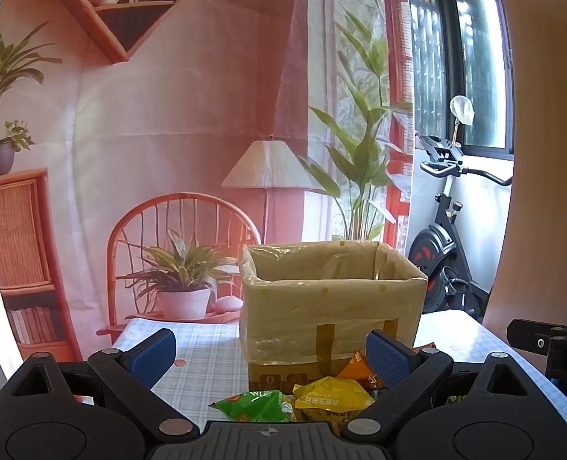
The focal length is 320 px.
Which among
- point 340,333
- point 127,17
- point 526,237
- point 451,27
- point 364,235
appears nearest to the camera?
point 340,333

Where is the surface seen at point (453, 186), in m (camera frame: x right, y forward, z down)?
(0.896, 1.506, -0.242)

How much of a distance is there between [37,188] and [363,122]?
85.7cm

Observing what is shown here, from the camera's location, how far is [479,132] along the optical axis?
1.723m

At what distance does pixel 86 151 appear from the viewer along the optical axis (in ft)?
1.988

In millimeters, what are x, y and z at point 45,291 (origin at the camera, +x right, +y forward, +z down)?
(-584, 614, 140)

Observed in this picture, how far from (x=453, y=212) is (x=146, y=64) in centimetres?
152.5

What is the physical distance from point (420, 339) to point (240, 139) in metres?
0.636

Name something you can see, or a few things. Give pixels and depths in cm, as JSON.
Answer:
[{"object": "cardboard box", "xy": [330, 305], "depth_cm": 44.9}, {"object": "checked tablecloth", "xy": [199, 365], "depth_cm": 55.4}, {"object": "printed backdrop", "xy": [189, 118], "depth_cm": 68.0}]

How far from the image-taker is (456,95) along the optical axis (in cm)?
183.7

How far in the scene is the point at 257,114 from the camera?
73.7cm

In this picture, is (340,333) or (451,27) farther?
(451,27)

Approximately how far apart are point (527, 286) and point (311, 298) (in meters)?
0.584

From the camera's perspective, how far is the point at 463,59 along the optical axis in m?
1.743

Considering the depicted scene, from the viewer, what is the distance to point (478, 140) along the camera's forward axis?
173.8 cm

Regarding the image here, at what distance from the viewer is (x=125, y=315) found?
28.49 inches

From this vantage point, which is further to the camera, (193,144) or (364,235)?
(364,235)

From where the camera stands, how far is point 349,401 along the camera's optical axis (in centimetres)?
38.4
